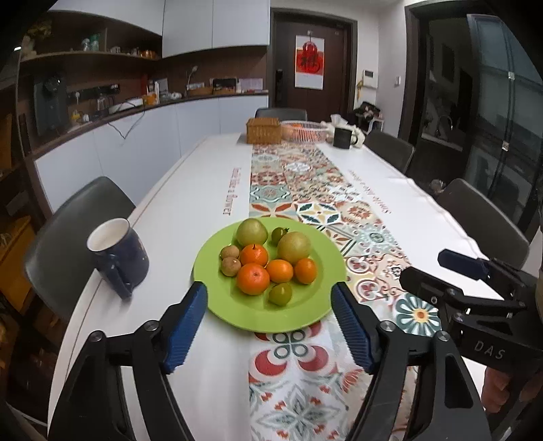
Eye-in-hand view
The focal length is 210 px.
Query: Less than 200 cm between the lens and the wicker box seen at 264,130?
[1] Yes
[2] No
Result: 1
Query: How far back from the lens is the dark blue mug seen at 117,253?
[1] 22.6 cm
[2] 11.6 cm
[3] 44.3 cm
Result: 1
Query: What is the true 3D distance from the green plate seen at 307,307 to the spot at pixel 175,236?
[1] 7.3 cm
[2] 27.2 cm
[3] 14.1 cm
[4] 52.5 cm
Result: 2
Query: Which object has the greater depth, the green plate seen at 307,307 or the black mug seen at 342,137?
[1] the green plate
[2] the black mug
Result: 2
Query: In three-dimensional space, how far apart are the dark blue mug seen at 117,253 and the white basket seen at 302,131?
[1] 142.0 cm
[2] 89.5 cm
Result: 2
